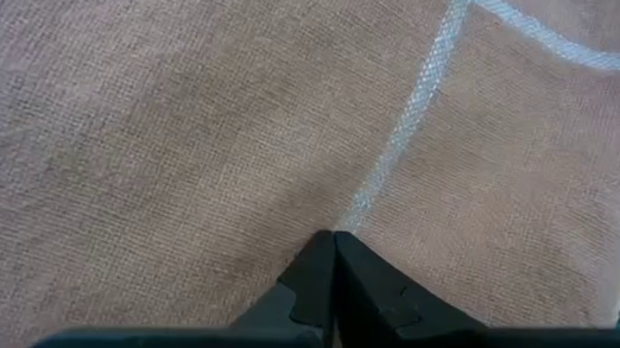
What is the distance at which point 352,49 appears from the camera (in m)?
0.12

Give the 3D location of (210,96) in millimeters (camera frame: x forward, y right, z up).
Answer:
(105, -27, 21)

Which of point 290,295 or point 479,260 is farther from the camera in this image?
point 479,260

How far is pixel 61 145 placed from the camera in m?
0.09

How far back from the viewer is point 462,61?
0.411 feet

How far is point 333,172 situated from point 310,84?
0.03m

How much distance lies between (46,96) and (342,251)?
8.1 centimetres

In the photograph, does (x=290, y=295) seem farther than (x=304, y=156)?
No

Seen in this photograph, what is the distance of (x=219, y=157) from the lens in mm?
106

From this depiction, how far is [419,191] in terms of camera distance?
0.396 ft

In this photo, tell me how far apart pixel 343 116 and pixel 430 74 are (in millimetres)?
32

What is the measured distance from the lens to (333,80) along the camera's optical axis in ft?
0.37

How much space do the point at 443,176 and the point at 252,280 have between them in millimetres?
67

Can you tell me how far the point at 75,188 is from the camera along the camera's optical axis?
0.09 meters

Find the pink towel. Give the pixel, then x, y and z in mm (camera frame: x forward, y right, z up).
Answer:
(152, 105), at (99, -41, 18)

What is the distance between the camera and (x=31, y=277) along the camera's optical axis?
0.09 m

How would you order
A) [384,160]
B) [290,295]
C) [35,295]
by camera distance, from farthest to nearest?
[384,160] > [35,295] > [290,295]

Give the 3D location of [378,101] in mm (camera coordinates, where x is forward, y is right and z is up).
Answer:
(117, 21, 22)
